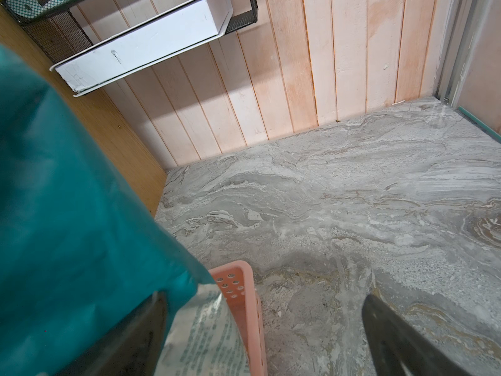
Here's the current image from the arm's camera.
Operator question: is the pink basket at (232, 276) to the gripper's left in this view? yes
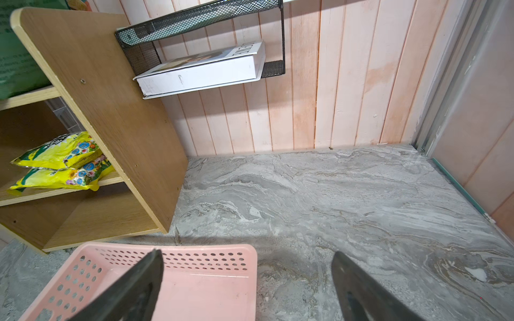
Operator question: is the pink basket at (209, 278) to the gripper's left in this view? yes
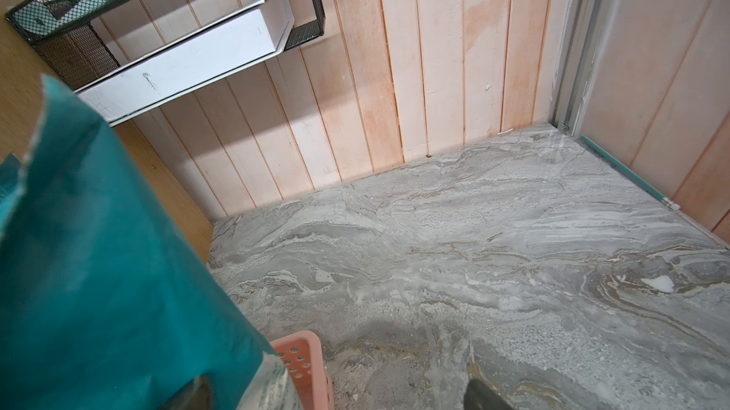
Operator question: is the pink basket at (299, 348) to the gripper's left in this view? yes
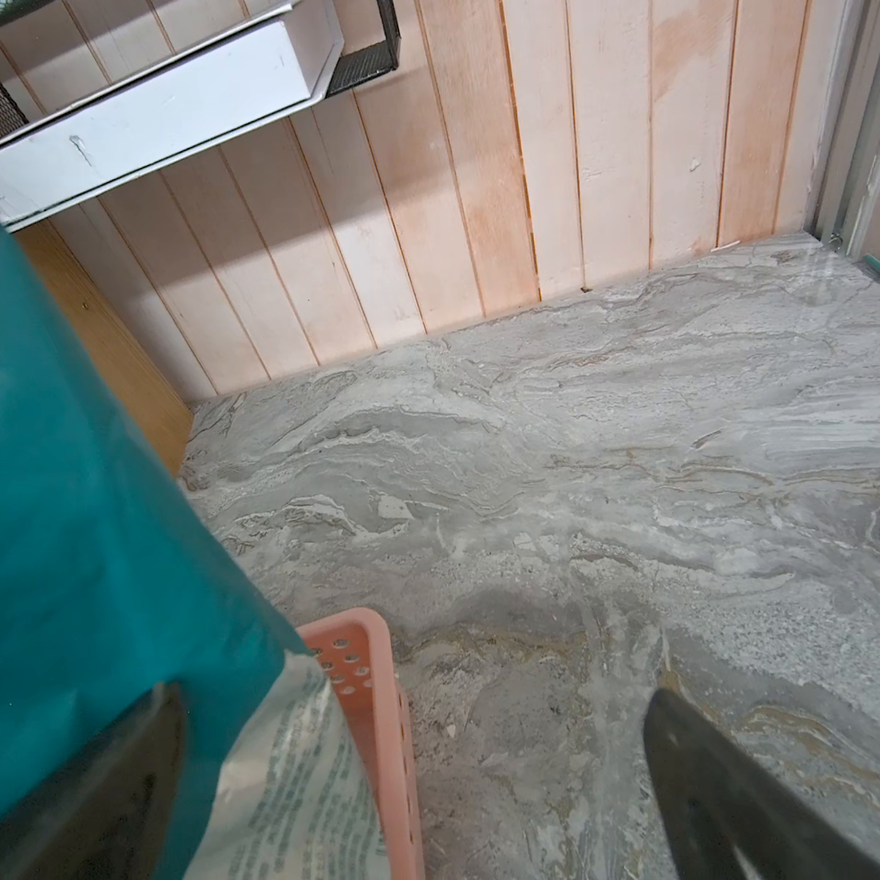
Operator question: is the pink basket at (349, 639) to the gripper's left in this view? yes
